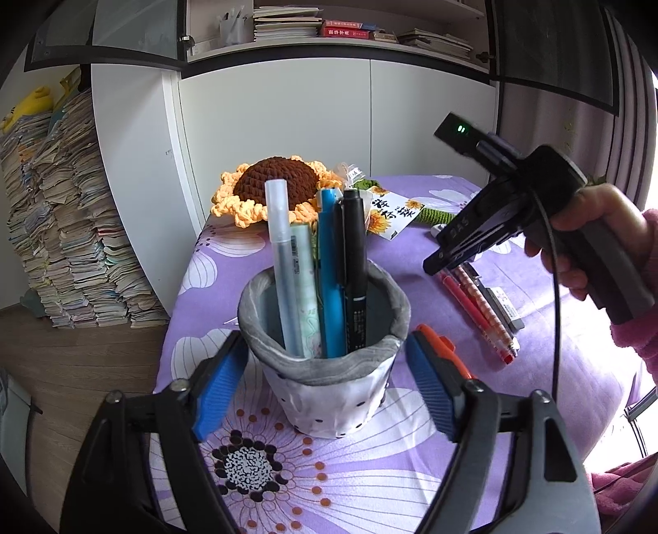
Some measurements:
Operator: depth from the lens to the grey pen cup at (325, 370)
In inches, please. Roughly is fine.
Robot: About 3 in.
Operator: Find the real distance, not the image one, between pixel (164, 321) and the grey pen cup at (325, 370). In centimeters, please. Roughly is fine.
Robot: About 103 cm.
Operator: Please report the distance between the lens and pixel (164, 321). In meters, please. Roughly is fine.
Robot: About 0.84 m.
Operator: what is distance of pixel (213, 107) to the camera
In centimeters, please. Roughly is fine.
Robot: About 50 cm.
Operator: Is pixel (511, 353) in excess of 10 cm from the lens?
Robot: Yes.
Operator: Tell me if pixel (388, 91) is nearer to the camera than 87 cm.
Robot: Yes.
